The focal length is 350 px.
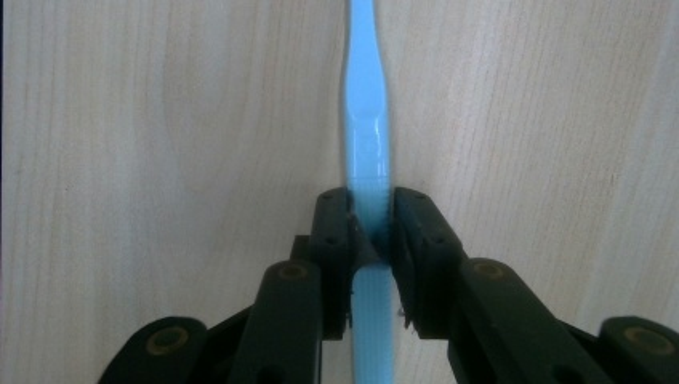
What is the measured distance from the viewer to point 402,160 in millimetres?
108

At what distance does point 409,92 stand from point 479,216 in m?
0.045

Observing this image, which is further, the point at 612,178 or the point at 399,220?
the point at 612,178

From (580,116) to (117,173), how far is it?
0.145 m

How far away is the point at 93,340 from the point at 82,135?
0.073 meters

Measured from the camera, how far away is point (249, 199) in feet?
0.366

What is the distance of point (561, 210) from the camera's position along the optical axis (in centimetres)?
11.0

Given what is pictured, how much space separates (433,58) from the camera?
102mm

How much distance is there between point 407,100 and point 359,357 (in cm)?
7.4

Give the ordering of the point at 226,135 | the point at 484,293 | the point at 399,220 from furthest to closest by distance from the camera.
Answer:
the point at 226,135 > the point at 399,220 > the point at 484,293

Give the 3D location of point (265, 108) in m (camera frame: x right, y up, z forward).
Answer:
(-0.022, 0.025, 0.106)

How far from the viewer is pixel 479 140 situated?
0.106 meters

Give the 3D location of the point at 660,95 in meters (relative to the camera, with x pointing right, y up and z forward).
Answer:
(0.095, 0.029, 0.103)

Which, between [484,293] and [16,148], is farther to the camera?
[16,148]

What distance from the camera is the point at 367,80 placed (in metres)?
0.102

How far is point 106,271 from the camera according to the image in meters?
0.118

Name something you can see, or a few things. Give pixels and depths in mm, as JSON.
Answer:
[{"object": "blue toothbrush", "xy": [367, 151], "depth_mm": 105}]

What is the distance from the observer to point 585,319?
0.117m
